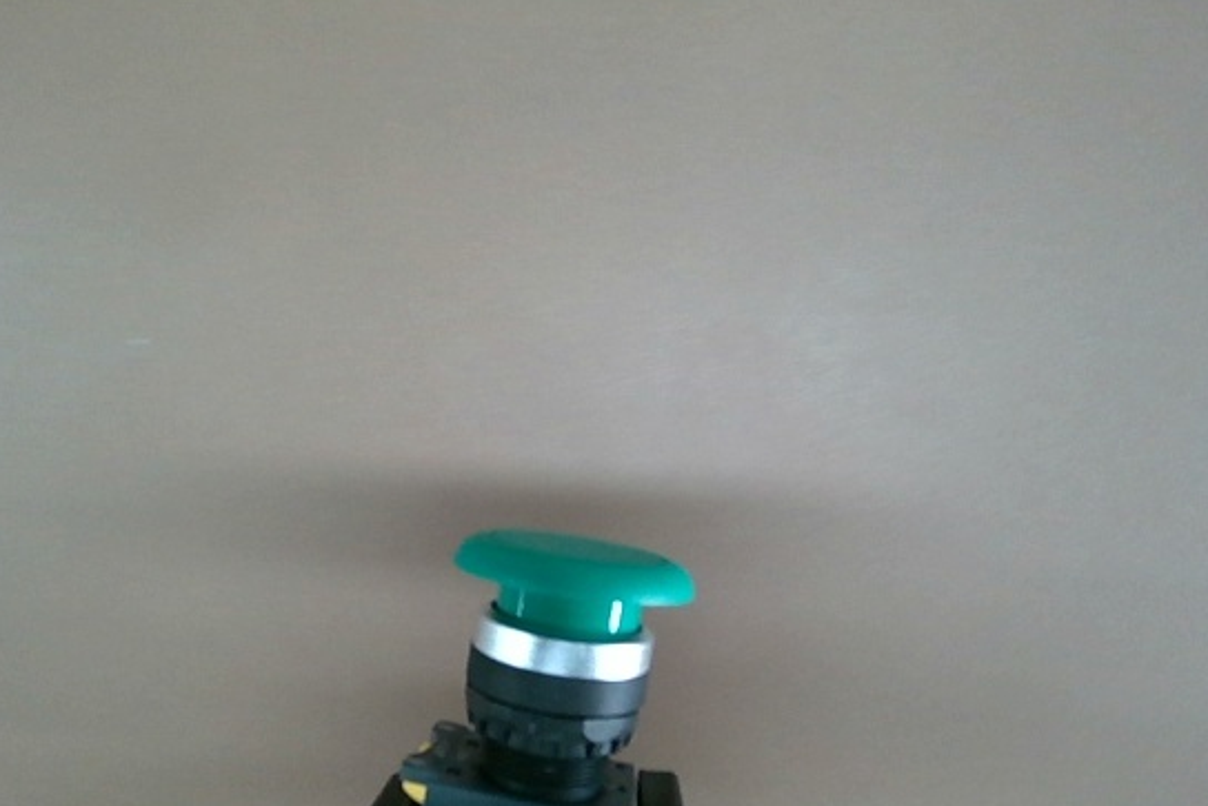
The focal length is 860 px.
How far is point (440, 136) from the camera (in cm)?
29.0
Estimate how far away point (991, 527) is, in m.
0.288
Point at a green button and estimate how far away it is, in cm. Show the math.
Pixel: (578, 587)
Edge pixels: (467, 572), (687, 603)
Span in the image = sqrt((687 - 467)^2 + (603 - 572)^2) = 222 px
Actual span: about 3.7 cm
Distance from the camera = focal length * actual span / span in the image = 860 * 3.7 / 222 = 14.3 cm
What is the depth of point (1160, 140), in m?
0.273
